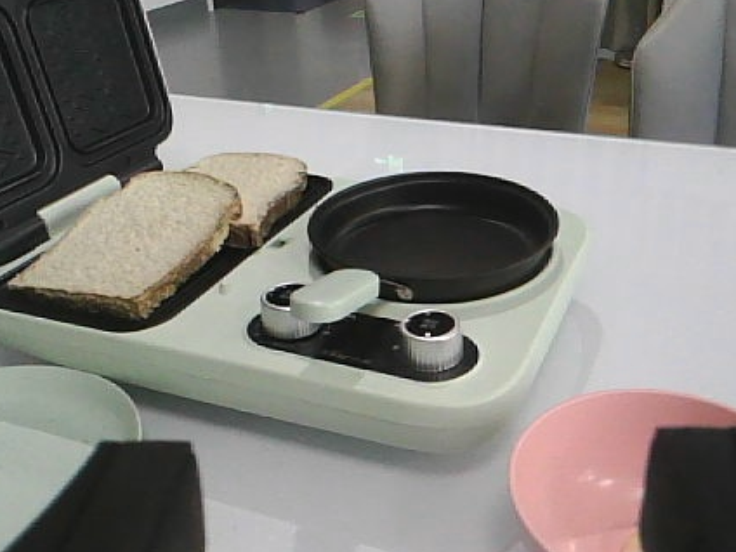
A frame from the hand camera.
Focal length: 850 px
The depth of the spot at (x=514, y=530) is 417 mm.
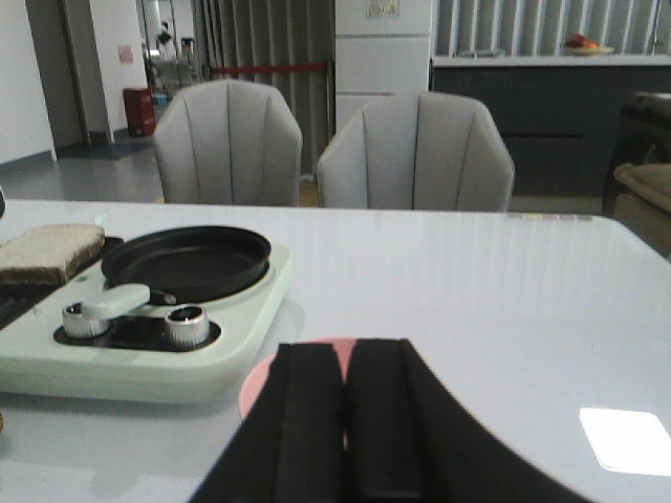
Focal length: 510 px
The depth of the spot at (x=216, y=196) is 1837 mm.
